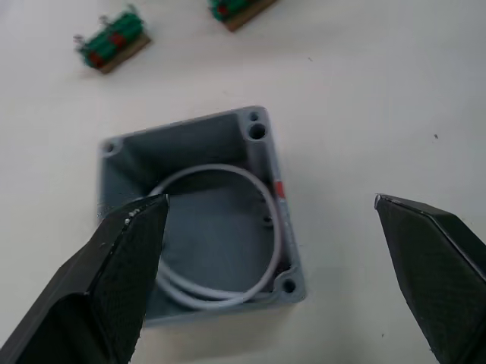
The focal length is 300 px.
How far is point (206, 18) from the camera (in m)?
0.22
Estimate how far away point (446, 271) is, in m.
0.07
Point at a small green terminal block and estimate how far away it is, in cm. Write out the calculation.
Position in the image: (122, 37)
Endpoints: (83, 60), (141, 19)
Size in pixels = sqrt((141 - 83)**2 + (60 - 19)**2) = 71 px
Real size ~ 4.8 cm
Depth = focal length * real size / size in pixels = 300 * 4.8 / 71 = 20.3 cm
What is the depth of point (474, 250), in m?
0.06
